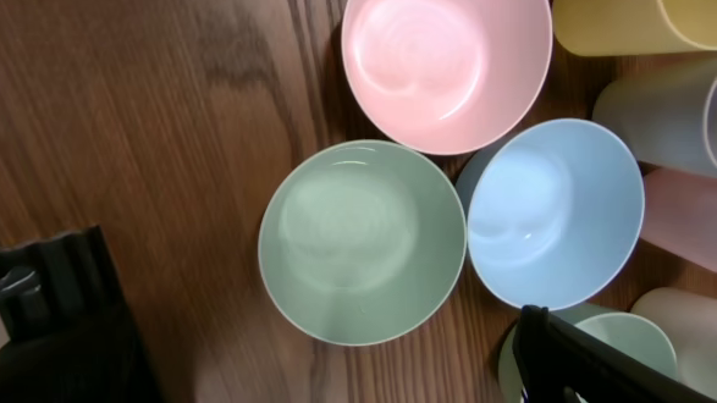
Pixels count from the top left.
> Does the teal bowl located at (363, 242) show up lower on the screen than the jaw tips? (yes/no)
No
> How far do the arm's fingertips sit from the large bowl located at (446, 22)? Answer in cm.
22.6
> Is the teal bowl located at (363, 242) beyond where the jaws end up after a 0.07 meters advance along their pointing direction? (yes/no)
Yes
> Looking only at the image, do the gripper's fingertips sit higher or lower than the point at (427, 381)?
Higher
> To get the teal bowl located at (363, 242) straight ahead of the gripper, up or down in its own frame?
down
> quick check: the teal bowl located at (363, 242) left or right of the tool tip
right
